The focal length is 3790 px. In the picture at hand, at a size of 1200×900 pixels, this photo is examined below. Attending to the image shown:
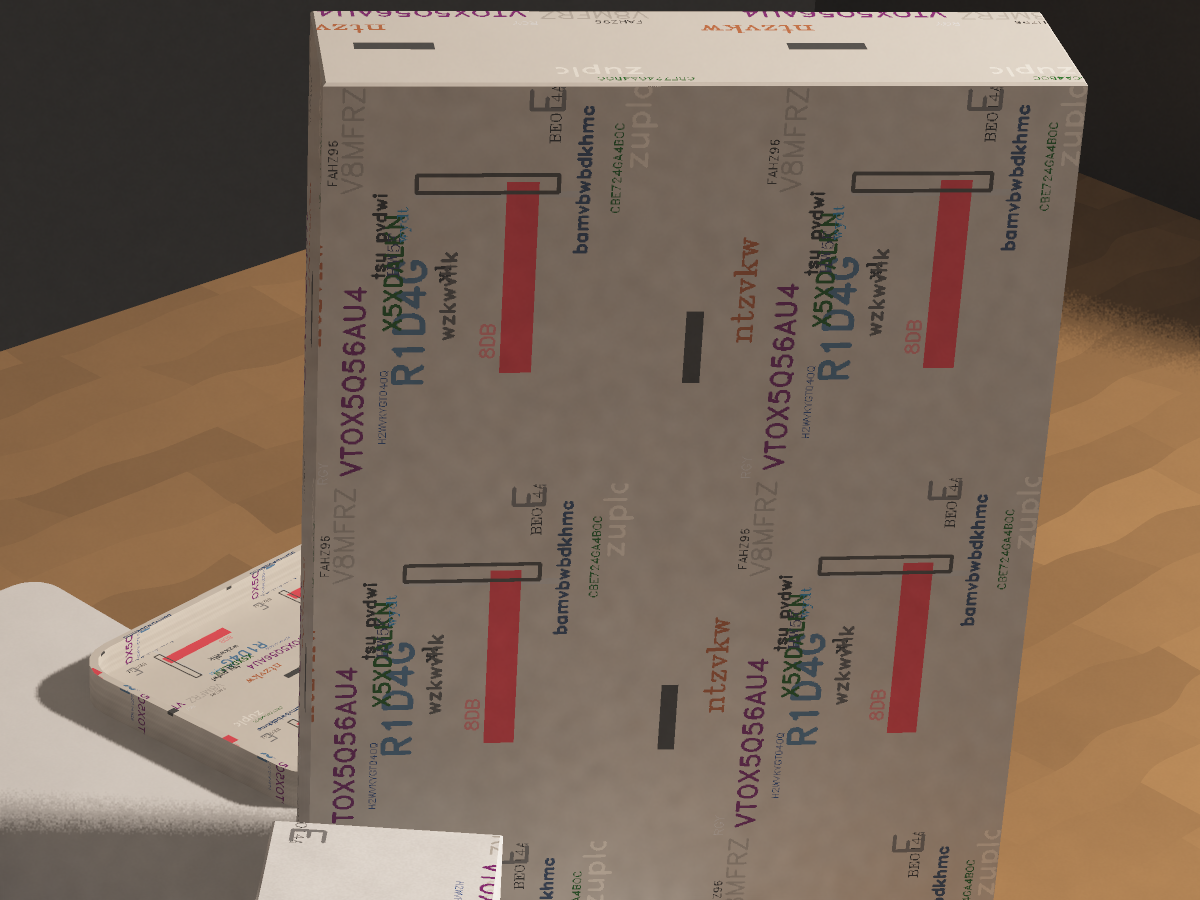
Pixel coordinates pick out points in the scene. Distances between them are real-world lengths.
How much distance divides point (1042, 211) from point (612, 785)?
0.678ft

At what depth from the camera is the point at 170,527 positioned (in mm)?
1327

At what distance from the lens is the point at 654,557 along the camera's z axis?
1.045m

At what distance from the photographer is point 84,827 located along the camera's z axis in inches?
45.29

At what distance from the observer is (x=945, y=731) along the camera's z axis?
1.084 metres

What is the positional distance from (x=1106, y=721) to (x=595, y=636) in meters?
0.253

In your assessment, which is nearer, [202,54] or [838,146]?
[838,146]

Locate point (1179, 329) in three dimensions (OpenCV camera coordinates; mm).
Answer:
(232, -48, 1518)

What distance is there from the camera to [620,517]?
1038mm

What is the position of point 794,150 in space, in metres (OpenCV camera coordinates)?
(0.051, -0.079, 0.995)

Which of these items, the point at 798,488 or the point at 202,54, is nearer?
the point at 798,488

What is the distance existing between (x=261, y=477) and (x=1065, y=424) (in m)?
0.307

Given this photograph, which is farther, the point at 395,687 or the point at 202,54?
the point at 202,54

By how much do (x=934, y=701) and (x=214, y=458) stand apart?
0.385m

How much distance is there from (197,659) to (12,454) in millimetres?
170

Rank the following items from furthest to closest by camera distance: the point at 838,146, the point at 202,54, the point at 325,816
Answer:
the point at 202,54
the point at 325,816
the point at 838,146

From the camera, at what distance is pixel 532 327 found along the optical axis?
100.8 cm

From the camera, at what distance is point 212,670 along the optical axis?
123.1cm

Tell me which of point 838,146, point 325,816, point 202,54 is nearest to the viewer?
point 838,146

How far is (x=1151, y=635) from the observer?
129.4 centimetres

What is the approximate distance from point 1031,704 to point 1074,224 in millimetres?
406

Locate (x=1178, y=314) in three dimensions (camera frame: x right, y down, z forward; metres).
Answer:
(0.234, -0.055, 1.531)

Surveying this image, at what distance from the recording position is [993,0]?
1.666m
